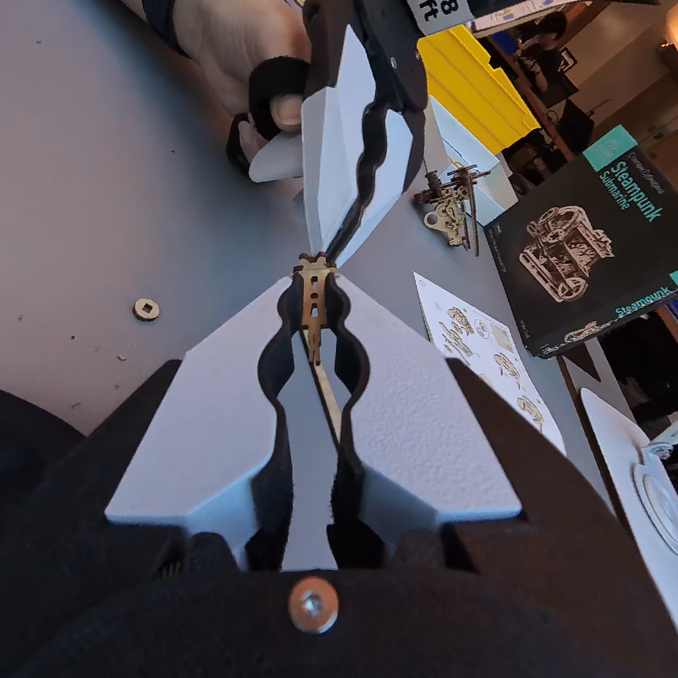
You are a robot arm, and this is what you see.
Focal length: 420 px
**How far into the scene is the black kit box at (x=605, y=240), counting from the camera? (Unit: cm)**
40.5cm

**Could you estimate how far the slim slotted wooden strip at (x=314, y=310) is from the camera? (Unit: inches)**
5.5in

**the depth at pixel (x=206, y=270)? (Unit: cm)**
20.5cm

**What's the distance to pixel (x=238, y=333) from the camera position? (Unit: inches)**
4.0in

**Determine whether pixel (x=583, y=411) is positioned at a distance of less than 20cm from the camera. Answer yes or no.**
No

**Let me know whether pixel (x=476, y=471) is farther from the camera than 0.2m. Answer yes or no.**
No

